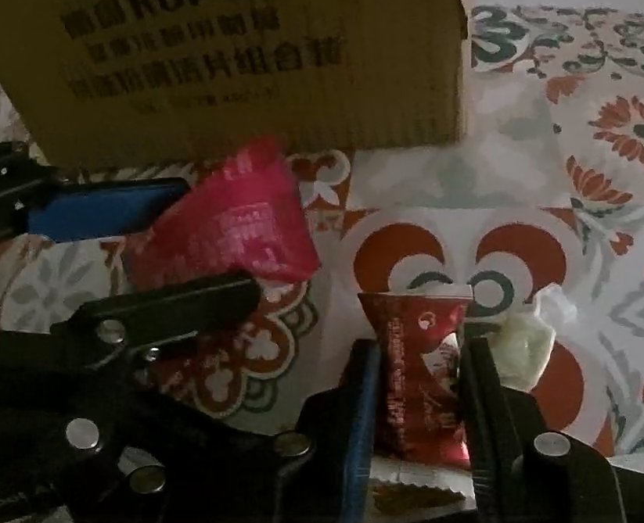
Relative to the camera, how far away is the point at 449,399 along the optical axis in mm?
109

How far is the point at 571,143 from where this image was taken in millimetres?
190

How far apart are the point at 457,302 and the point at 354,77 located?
99 mm

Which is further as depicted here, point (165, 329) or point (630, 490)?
point (165, 329)

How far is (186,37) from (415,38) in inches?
3.51

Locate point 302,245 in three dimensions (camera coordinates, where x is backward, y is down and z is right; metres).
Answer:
(-0.137, -0.004, -0.006)

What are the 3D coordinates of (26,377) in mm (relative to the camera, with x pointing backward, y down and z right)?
(-85, 25, -63)

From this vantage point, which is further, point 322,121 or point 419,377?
point 322,121

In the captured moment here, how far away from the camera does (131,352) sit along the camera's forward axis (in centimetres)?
10.5

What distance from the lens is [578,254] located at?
0.16 m

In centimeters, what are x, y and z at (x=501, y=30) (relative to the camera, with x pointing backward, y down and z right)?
(-25.7, -14.3, 10.6)

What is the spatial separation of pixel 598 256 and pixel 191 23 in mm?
177

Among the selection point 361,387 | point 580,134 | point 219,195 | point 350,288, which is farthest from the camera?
point 580,134

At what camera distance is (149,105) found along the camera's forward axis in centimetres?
20.3

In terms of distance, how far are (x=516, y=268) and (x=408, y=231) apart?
4.4 centimetres

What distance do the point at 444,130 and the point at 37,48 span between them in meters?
0.19

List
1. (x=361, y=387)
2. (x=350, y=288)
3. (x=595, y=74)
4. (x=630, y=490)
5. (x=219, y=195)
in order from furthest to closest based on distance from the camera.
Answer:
(x=595, y=74), (x=350, y=288), (x=219, y=195), (x=361, y=387), (x=630, y=490)

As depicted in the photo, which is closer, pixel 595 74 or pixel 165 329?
pixel 165 329

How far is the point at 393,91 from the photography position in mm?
180

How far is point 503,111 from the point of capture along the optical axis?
211mm

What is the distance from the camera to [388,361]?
11.9 centimetres

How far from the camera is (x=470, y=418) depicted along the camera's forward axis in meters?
0.09

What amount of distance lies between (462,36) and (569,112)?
0.274ft
